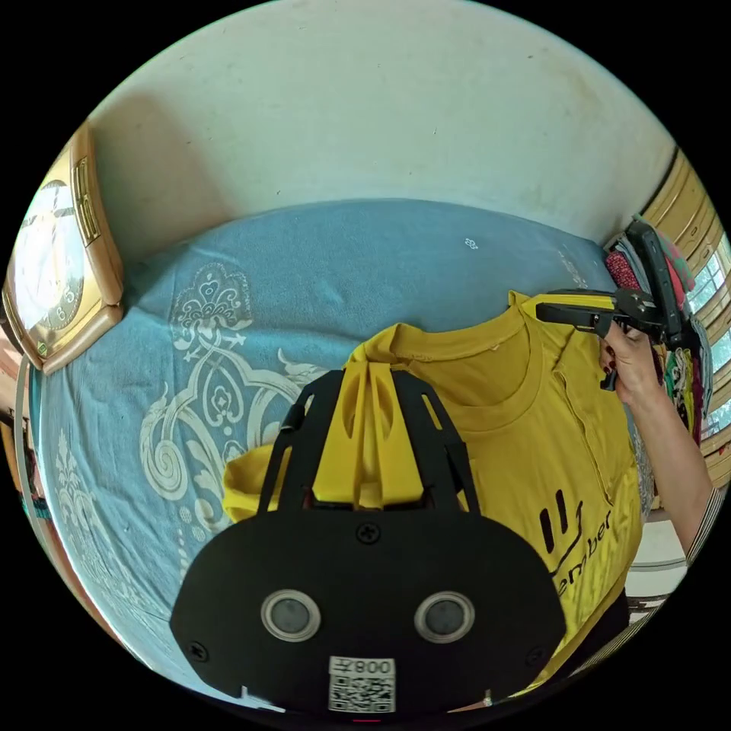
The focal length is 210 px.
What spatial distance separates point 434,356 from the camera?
27.3 cm

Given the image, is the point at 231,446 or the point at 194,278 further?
the point at 194,278

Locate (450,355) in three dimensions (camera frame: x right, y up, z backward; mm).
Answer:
(114, 22, -278)

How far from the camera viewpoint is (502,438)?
25.5cm

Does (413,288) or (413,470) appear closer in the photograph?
(413,470)

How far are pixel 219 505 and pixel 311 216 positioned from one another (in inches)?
19.90

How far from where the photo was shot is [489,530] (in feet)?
0.15

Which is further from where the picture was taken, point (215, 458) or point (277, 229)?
point (277, 229)

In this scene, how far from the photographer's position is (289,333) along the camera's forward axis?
271 mm

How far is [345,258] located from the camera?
0.33m

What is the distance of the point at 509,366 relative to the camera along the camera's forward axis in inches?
11.62

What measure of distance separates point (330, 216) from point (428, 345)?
1.075 ft

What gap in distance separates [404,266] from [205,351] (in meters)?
0.33

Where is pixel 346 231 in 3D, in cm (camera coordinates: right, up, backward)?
(-3.7, 26.0, -34.9)

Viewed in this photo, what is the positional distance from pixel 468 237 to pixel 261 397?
51.3 cm

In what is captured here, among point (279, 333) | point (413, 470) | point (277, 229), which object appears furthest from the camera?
point (277, 229)

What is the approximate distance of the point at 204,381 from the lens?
23.5 centimetres

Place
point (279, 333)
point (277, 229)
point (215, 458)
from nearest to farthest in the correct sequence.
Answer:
1. point (215, 458)
2. point (279, 333)
3. point (277, 229)

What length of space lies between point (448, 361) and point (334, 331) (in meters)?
0.16

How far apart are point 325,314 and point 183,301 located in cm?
24.8

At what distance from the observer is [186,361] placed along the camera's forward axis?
23.9cm

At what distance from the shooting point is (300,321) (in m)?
0.28

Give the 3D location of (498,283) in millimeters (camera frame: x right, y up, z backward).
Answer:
(259, 173, -355)
